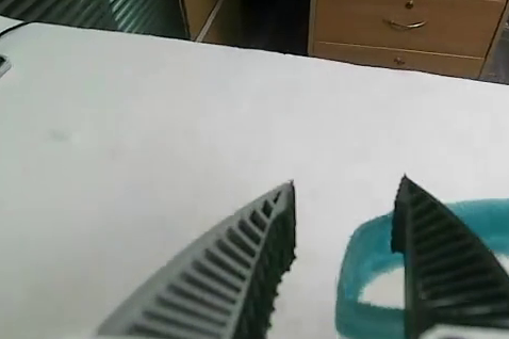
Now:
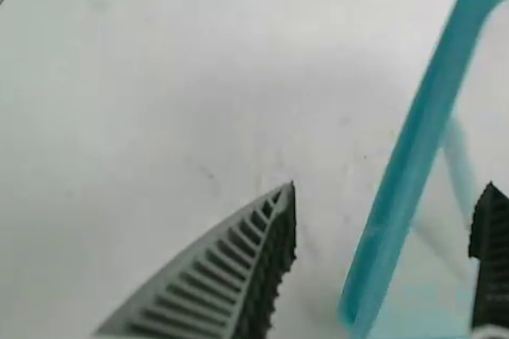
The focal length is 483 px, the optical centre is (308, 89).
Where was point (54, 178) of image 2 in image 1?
out of view
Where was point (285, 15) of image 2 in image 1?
[262, 157]
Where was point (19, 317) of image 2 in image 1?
out of view
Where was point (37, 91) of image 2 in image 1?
out of view
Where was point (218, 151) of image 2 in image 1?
hidden
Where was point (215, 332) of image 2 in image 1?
on the gripper
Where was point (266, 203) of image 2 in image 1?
on the gripper
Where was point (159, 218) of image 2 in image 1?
out of view
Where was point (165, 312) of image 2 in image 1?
on the gripper
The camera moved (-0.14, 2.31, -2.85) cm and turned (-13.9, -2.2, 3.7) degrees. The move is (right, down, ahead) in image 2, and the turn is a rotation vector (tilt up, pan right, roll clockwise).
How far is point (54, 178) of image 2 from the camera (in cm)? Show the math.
Same point in image 1: out of view, so can't triangulate
Depth ≈ 32.1 cm
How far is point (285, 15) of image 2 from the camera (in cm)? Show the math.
Same point in image 1: (262, 157)
Lens distortion: small
With the camera's turn undone = (262, 157) rotated by (13.9, 2.2, -3.7) degrees = (282, 41)
Shift in y = 41 - 15 = 26 px
Pixels from centre = 41 - 89 = -48 px
Depth = (focal length × move down - pixels from centre × move ahead) / shift = (483 × 2.31 - (-48) × (-2.85)) / 26 = (1115.73 - 136.8) / 26 = 978.93 / 26 = 37.7 cm
